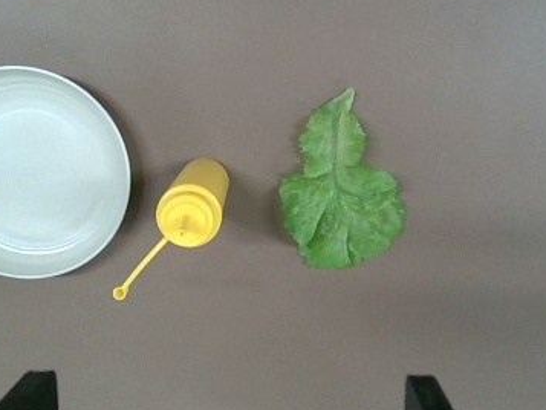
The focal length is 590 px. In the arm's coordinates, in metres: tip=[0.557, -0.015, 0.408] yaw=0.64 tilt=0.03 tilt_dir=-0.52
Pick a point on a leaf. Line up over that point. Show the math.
Leaf: pixel (341, 205)
Where the gripper would land: (256, 175)
Gap right in the picture ≈ 0.080 m
Gap up in the picture ≈ -0.028 m
Picture right, in the arm's axes = (cos(yaw), sin(yaw)) = (cos(0.64), sin(0.64)) = (0.802, 0.597)
Picture up, in the arm's axes = (-sin(yaw), cos(yaw)) = (-0.597, 0.802)
Move = gap right * picture right + gap up * picture up = 0.080 * (0.802, 0.597) + (-0.028) * (-0.597, 0.802) = (0.081, 0.025) m
New position = tip + move = (0.557, -0.015) + (0.081, 0.025) = (0.638, 0.010) m
Distance to move = sqrt(0.081^2 + 0.025^2) = 0.085 m
Lined up to begin with (within 0.02 m)? 0.085 >= 0.02, so no
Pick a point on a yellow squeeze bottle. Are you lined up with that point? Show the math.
Yellow squeeze bottle: pixel (191, 205)
Where the gripper would land: (256, 175)
Gap right in the picture ≈ -0.043 m
Gap up in the picture ≈ 0.001 m
Picture right, in the arm's axes = (cos(yaw), sin(yaw)) = (cos(0.64), sin(0.64)) = (0.802, 0.597)
Picture up, in the arm's axes = (-sin(yaw), cos(yaw)) = (-0.597, 0.802)
Move = gap right * picture right + gap up * picture up = -0.043 * (0.802, 0.597) + 0.001 * (-0.597, 0.802) = (-0.035, -0.025) m
New position = tip + move = (0.557, -0.015) + (-0.035, -0.025) = (0.522, -0.040) m
Distance to move = sqrt((-0.035)^2 + (-0.025)^2) = 0.043 m
Lined up (within 0.02 m)? 0.043 >= 0.02, so no
